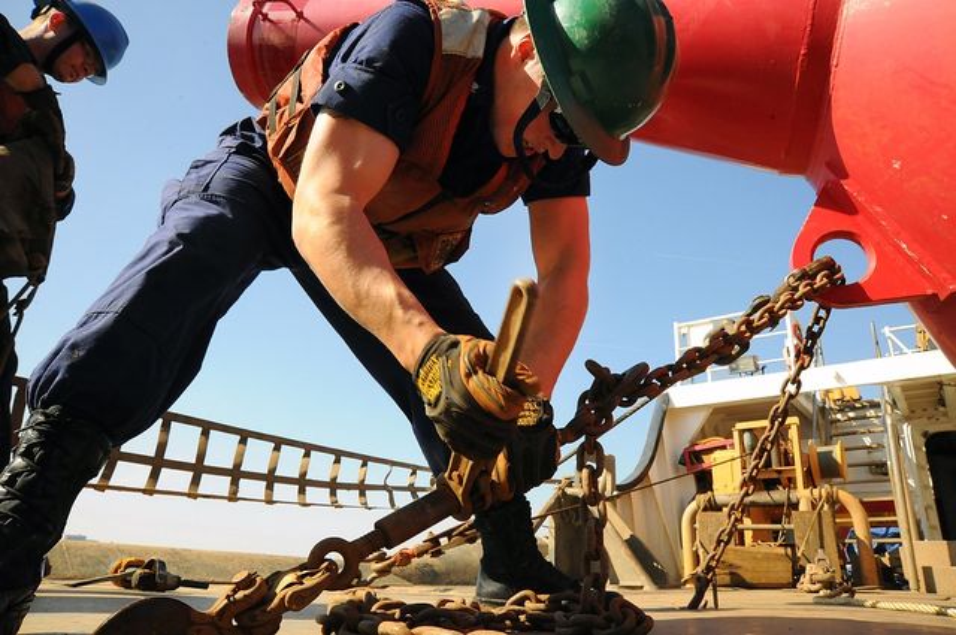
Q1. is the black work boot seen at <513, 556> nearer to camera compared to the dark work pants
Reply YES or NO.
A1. NO

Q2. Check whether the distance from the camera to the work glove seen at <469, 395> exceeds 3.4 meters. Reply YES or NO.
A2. NO

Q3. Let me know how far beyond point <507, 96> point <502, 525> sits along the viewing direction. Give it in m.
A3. 0.34 meters

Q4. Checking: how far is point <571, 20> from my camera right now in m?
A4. 1.92 meters

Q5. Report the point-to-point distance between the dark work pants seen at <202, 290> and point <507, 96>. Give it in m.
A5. 0.72 meters

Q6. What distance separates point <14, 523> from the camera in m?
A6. 1.73 meters

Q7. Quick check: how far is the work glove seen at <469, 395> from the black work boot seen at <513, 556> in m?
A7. 1.00 meters

